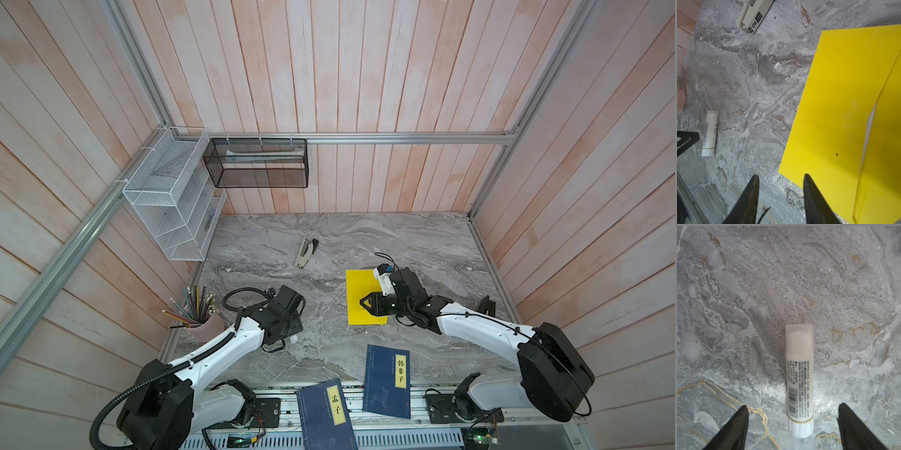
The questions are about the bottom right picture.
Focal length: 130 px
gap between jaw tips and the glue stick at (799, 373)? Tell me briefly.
From the end effector fingertips to the glue stick at (799, 373) it is 28 mm.

